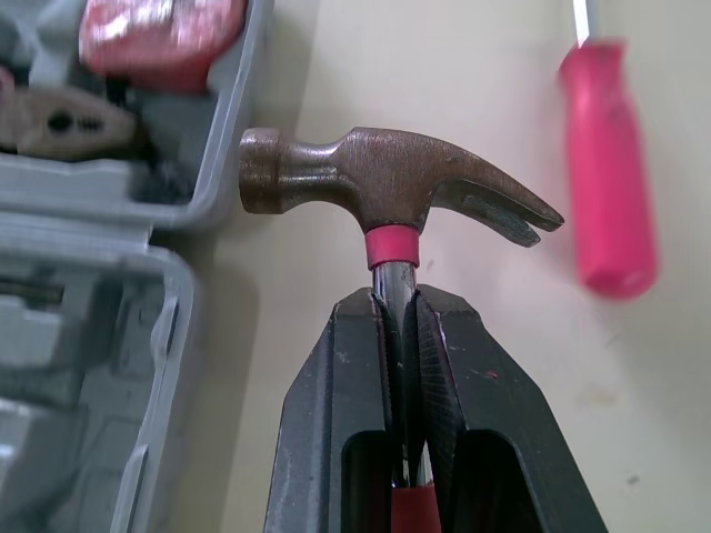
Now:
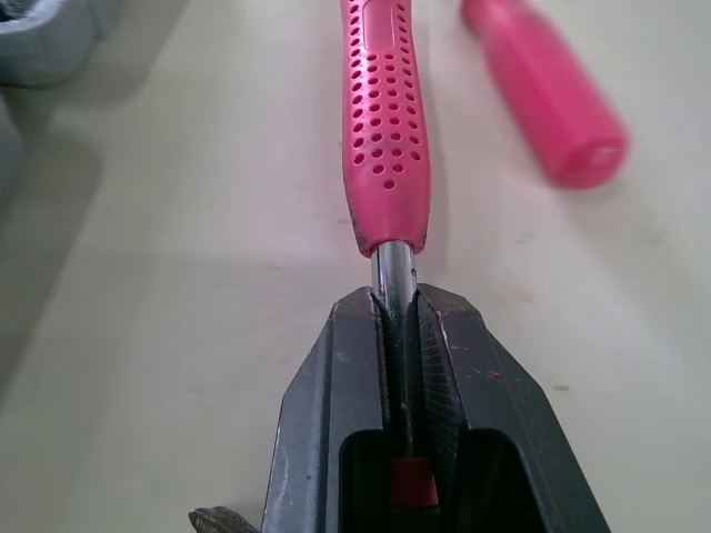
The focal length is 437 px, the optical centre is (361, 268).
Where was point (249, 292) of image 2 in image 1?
hidden
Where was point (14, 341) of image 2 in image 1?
[228, 409]
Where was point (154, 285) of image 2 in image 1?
hidden
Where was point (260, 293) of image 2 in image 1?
hidden
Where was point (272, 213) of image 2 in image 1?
hidden
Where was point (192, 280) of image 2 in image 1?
hidden
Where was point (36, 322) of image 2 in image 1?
[238, 395]
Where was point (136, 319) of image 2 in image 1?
hidden
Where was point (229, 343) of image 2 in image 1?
hidden
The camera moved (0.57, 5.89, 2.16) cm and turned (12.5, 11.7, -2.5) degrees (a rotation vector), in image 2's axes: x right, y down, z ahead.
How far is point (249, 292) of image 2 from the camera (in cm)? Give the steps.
Match in image 1: hidden, so can't triangulate
Estimated depth ~ 11.5 cm
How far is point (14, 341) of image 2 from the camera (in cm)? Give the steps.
Match in image 1: (228, 409)
Lens distortion: small
With the camera's turn undone = (228, 409) rotated by (-12.5, -11.7, 2.5) degrees = (91, 536)
Shift in y = 536 - 341 = 195 px
Pixels from centre = 536 - 268 = 268 px
Depth = (focal length * move down - pixels from centre * move ahead) / shift = (437 * 5.89 - 268 * 2.16) / 195 = (2573.93 - 578.88) / 195 = 1995.05 / 195 = 10.2 cm
